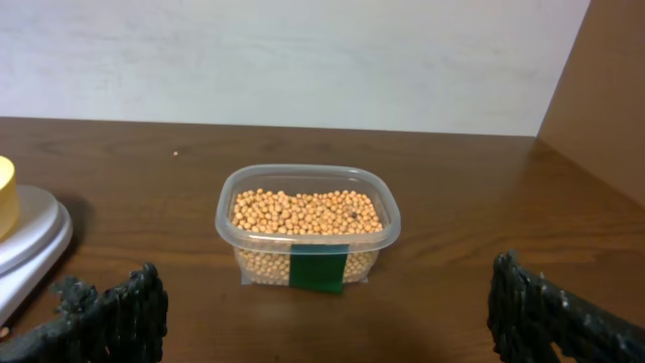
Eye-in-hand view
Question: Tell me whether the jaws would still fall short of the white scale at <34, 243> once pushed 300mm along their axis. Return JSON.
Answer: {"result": false}

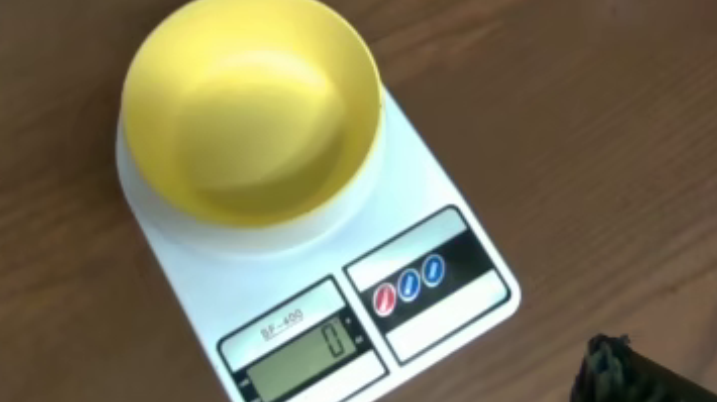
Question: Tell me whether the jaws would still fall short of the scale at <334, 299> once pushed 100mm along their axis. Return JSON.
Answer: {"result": true}

